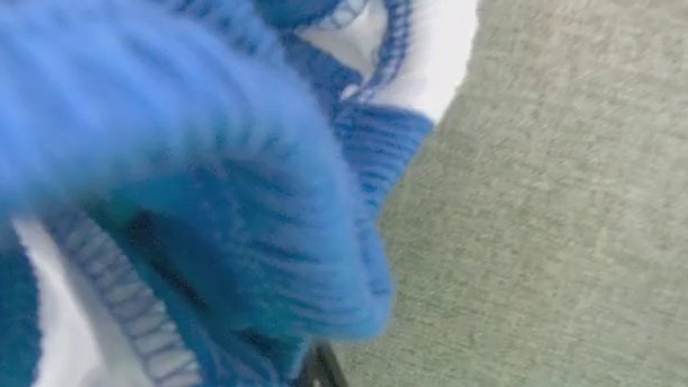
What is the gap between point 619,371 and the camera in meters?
0.111

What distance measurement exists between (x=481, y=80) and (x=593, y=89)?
0.020 meters

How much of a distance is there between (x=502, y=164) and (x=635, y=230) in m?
0.027

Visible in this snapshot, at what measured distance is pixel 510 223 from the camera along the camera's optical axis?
0.367 ft

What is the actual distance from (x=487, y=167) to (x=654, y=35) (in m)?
0.035

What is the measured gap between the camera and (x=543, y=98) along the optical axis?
11.0cm

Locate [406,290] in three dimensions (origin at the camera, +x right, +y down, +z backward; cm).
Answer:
(1.3, 2.0, -11.6)

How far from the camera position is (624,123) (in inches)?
4.25

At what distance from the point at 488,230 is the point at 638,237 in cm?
2.7

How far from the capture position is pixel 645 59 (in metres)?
0.107

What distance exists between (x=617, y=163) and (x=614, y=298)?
0.026 m

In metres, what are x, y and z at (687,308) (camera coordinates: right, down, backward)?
(0.064, 0.022, -0.108)

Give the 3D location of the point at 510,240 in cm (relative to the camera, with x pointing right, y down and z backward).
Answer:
(3.2, 1.0, -11.2)

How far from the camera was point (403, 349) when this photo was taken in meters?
0.118

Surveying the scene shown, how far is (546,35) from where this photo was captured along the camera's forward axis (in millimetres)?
109

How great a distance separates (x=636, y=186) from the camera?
108mm

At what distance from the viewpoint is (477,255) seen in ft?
0.372

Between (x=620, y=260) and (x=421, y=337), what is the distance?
1.59 inches
